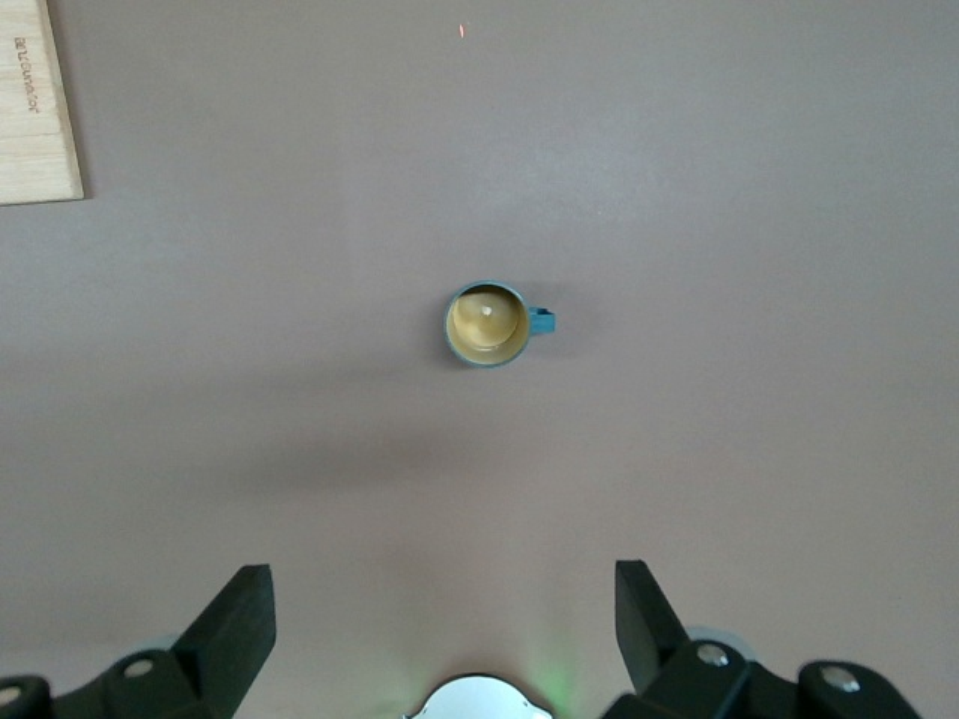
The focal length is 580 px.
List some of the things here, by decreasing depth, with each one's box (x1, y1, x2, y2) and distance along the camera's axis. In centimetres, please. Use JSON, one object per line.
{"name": "blue mug", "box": [444, 280, 556, 368], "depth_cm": 63.1}
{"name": "light wooden board", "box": [0, 0, 82, 204], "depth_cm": 59.9}

